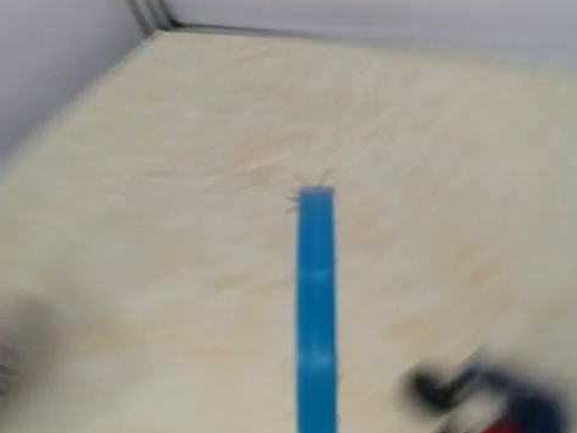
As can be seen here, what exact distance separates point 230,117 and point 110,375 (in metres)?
0.28

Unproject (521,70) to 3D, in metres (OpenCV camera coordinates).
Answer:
(0.203, -0.128, 0.521)

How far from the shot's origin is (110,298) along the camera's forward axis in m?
0.45

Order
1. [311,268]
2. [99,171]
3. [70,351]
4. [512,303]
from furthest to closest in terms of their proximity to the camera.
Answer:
1. [99,171]
2. [70,351]
3. [512,303]
4. [311,268]

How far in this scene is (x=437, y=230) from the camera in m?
0.42

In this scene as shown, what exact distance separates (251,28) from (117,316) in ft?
1.38

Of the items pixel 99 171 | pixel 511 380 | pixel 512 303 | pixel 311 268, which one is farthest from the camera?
pixel 99 171

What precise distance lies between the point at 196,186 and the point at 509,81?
0.28 m

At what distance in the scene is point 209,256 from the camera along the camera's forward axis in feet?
1.51

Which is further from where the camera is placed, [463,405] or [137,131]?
[137,131]

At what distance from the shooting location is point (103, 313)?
0.45 metres

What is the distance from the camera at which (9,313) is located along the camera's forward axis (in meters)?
0.47

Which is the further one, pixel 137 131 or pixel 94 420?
pixel 137 131

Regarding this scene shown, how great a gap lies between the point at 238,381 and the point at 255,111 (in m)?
0.29

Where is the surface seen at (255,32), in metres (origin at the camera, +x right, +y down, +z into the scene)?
(-0.039, -0.213, 0.711)

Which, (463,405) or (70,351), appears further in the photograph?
(70,351)

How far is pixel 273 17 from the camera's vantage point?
707 mm

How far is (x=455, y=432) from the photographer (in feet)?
1.03

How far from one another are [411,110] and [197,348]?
0.27 m

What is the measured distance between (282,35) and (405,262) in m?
0.38

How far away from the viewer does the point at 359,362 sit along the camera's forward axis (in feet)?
1.19

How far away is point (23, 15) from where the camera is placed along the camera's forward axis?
70.1 centimetres

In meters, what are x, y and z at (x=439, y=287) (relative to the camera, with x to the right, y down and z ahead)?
(0.095, 0.044, 0.386)
